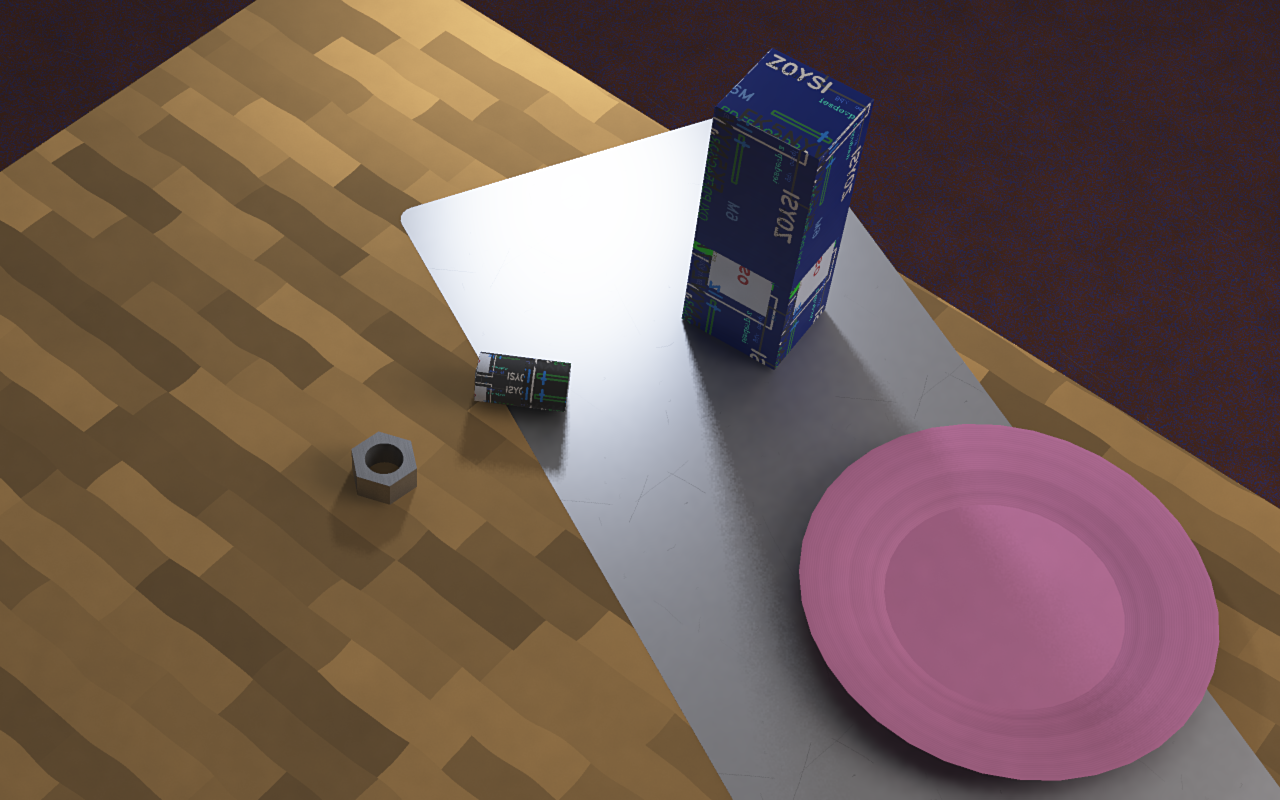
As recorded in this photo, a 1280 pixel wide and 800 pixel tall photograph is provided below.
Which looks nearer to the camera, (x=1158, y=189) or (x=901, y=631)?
(x=901, y=631)

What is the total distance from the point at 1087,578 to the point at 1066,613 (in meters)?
0.03

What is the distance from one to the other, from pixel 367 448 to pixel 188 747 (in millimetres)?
228

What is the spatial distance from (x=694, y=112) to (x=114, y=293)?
152.5 cm

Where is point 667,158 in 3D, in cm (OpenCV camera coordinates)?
(2.0, -17.9, 158.3)

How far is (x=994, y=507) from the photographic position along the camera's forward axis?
4.602 ft

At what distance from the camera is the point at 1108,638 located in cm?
134.6

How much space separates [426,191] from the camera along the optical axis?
60.68 inches

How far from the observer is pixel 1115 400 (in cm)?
263.1

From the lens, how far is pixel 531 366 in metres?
1.41

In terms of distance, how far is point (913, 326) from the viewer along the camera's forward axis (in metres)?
1.50

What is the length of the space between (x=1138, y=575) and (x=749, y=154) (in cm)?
36.9

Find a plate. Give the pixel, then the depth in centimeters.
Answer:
[1009, 602], 135.7 centimeters

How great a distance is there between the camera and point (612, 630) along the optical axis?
4.340 feet

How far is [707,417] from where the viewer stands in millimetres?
1434

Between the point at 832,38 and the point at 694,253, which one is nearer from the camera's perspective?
the point at 694,253

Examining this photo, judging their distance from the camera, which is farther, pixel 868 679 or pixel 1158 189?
pixel 1158 189

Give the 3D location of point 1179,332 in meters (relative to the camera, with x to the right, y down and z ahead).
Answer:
(0.685, -0.086, 2.711)

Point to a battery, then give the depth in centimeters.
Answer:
(522, 381), 140.1 centimeters
